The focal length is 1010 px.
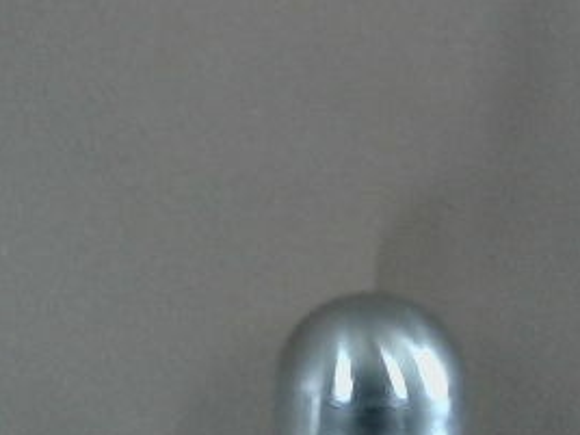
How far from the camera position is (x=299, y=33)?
5.43 inches

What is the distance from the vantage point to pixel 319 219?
0.476 feet

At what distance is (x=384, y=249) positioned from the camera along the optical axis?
146 mm

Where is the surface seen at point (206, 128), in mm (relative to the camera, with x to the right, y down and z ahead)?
(-12, -13, 142)

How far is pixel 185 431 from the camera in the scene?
156 mm

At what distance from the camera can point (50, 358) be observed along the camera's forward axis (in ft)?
0.504

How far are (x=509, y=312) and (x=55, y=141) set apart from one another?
7.0cm

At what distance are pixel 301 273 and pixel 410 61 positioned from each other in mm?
35

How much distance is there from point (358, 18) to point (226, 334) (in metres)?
0.050

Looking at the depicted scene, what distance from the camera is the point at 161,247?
0.485 ft

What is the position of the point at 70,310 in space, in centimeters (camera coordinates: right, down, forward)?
(-3.3, 1.4, 15.1)

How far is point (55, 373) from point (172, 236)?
2.9cm

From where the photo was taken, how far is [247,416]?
6.08 inches

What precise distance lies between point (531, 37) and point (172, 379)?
7.2cm

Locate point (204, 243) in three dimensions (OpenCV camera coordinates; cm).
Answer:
(-1.2, 0.4, 14.7)

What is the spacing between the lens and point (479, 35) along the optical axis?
136 millimetres

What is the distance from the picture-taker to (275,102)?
0.141m

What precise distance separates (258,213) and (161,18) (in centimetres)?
3.1
